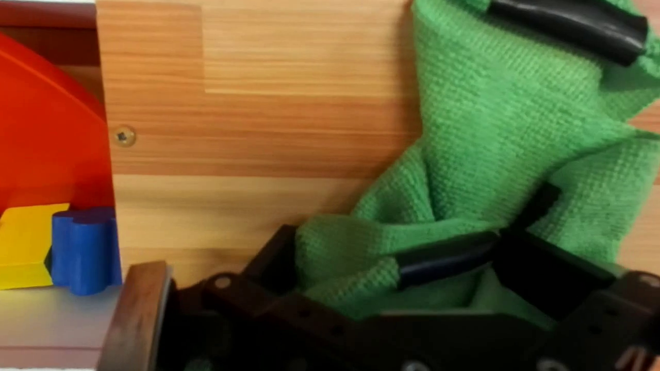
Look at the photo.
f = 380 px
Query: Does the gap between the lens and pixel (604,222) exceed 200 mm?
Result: No
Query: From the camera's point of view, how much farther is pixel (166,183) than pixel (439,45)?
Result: 26 mm
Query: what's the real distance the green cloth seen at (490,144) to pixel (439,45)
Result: 38 mm
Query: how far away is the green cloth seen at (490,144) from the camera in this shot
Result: 132 mm
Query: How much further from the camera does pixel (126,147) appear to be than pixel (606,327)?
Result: 68 mm
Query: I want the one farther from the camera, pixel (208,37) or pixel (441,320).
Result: Pixel (208,37)
